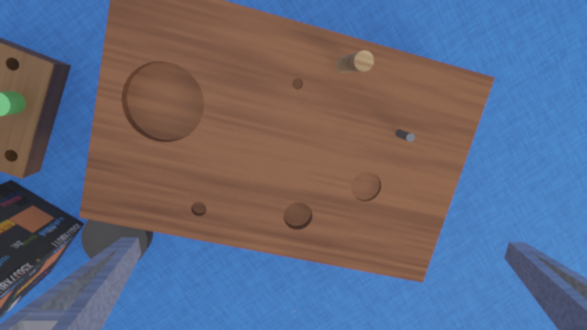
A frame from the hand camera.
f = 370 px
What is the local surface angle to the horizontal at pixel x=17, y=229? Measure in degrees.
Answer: 90
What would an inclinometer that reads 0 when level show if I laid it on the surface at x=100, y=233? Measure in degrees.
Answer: 0
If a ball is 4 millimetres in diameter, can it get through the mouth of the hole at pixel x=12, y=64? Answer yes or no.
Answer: Yes
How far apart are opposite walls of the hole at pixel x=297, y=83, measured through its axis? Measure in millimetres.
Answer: 6
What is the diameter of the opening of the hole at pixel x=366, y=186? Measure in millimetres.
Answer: 18
